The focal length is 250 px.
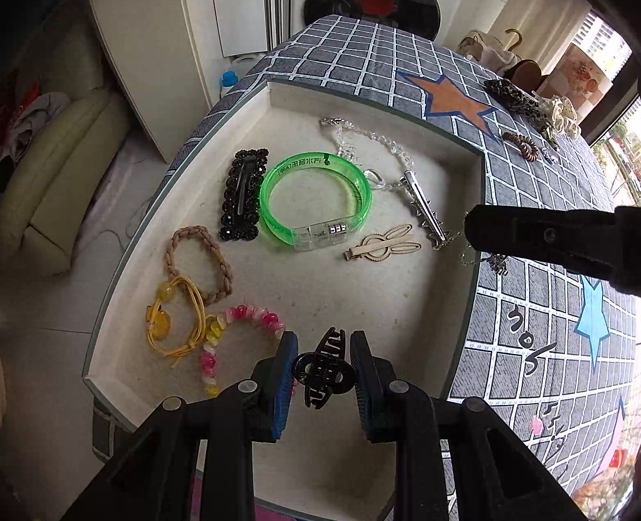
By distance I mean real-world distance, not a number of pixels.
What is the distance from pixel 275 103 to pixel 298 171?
0.094 metres

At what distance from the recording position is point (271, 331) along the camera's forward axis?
147 millimetres

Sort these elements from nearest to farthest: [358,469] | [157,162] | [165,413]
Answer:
[165,413]
[358,469]
[157,162]

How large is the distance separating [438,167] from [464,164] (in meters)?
0.025

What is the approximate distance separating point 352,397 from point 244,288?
0.097 metres

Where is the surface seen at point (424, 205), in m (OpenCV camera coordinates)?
(0.077, -0.042, 0.174)

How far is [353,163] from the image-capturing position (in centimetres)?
19.2

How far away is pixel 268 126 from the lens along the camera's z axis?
0.682 feet

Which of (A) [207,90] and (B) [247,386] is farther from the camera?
(A) [207,90]

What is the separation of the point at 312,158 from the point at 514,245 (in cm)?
14.9

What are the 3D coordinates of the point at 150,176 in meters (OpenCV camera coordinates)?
(-0.701, -0.357, 0.834)

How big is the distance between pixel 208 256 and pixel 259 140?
4.42 inches

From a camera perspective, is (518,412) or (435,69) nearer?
(518,412)

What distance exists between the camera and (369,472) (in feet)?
0.393

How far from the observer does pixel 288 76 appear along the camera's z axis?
24.3 cm

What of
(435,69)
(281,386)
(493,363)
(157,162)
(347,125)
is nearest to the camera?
(281,386)

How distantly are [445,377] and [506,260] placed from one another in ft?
0.425

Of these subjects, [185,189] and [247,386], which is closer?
[247,386]

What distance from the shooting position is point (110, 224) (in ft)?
2.475

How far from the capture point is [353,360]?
0.345 feet

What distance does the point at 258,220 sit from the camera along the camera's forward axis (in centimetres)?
17.0

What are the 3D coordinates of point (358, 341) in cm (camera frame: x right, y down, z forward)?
(1.7, 3.7, 11.0)

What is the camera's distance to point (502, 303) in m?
0.165
